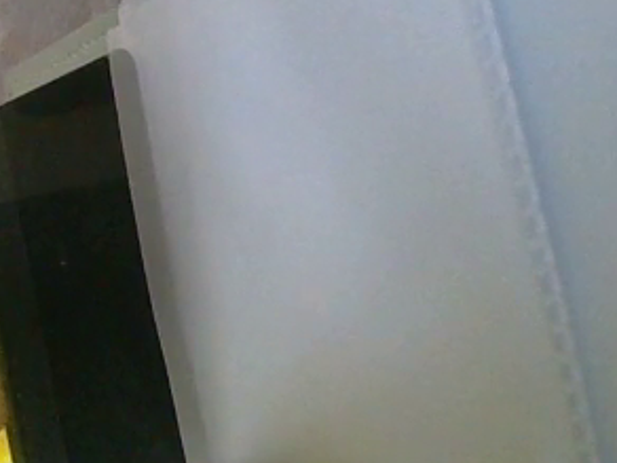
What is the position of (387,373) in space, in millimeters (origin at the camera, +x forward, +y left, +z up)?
(75, -7, -13)

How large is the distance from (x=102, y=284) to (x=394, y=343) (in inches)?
1.91

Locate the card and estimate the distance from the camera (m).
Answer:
(70, 286), 0.112 m

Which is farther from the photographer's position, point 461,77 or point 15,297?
point 15,297

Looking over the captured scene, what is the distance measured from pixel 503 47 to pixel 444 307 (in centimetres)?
2.1

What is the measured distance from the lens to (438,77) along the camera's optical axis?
66 mm

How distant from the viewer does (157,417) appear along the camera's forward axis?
102 millimetres

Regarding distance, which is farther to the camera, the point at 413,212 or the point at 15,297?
the point at 15,297

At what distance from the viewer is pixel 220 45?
3.30 inches

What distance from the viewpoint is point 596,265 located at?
5.9 centimetres

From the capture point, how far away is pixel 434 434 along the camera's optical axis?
0.235 feet

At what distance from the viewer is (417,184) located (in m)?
0.069

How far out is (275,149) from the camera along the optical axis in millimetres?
81

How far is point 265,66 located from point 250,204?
0.047 feet

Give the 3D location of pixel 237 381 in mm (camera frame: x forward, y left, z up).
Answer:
(91, 8, -16)

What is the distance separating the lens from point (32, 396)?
0.396 feet

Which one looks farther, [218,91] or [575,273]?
[218,91]

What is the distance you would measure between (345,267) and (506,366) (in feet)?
0.058
